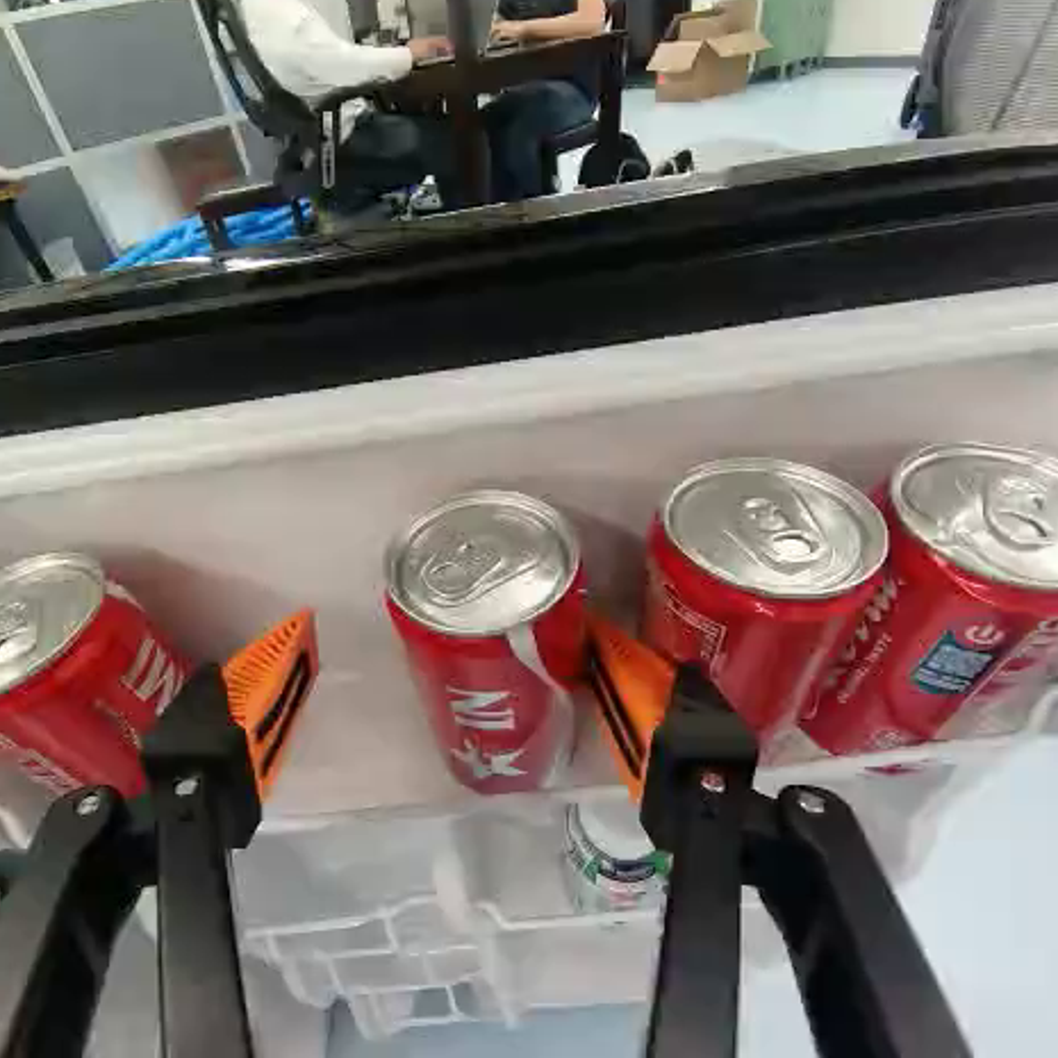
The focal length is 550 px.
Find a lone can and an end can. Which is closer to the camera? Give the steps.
Lone can: at (62, 685), depth ≈ 15.1 cm
End can: at (974, 606), depth ≈ 12.8 cm
Compare the depths: 12.8 < 15.1
Closer to the camera: end can
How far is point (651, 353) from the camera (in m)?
0.140
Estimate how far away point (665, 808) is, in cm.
12.3
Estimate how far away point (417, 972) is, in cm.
41.1
